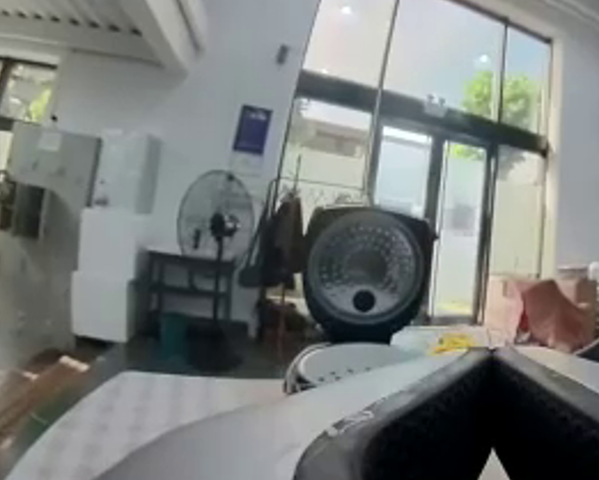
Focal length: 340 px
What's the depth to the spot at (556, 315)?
About 90.7in
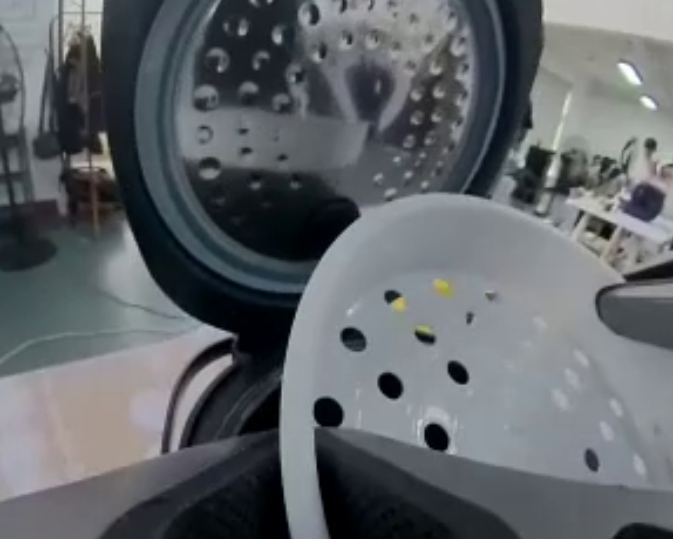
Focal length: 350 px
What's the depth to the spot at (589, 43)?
About 136.8in
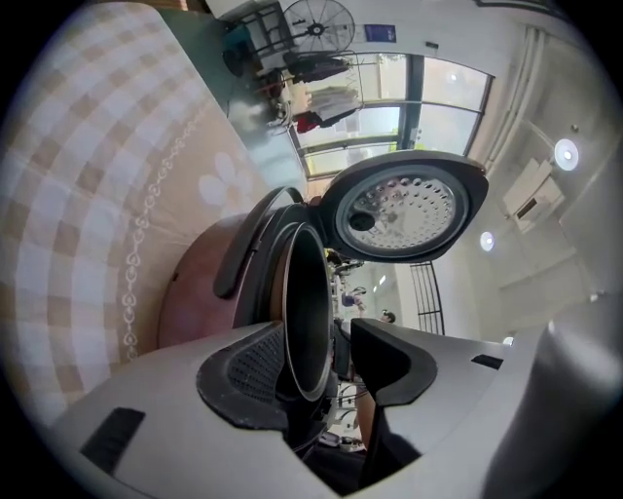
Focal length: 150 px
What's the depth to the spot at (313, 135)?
About 105.0in
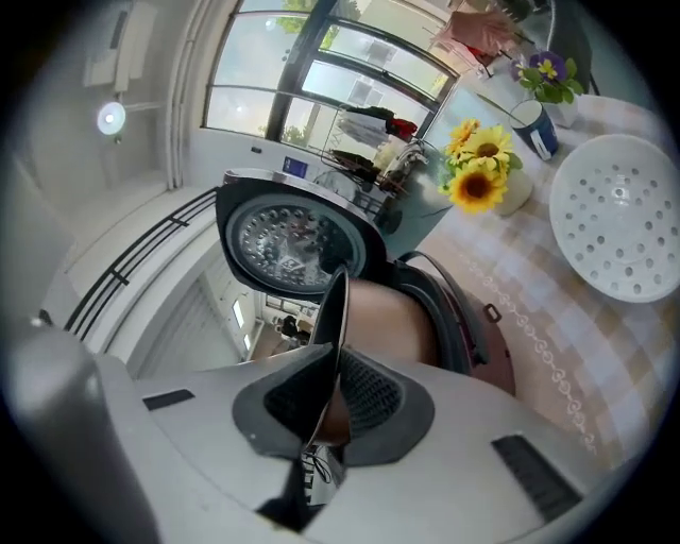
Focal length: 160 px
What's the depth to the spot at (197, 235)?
About 65.8in
